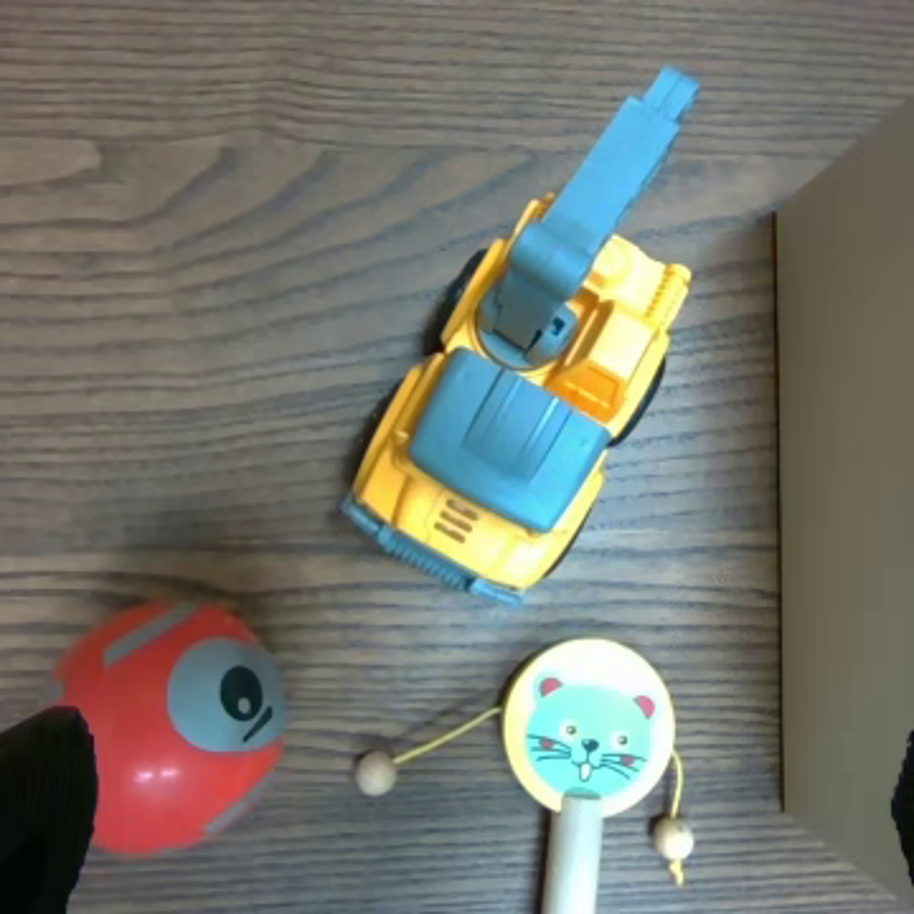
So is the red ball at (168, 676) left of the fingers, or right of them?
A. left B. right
A.
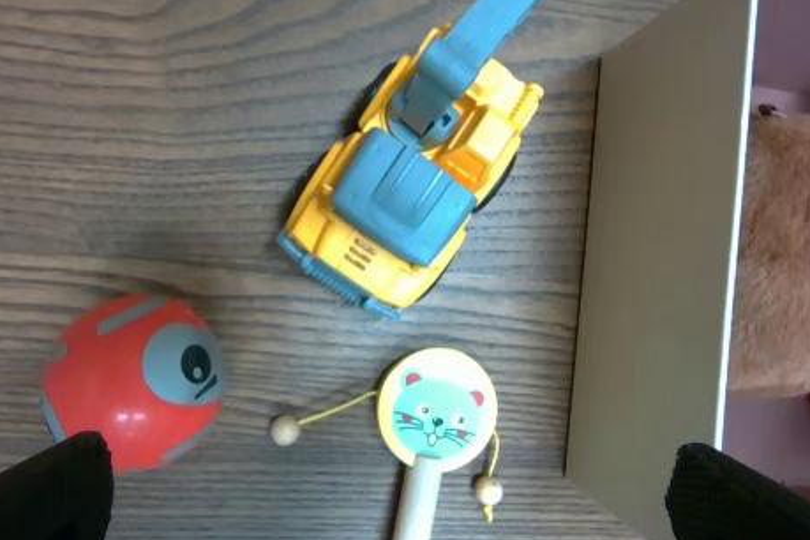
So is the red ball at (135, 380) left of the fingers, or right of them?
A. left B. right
A.
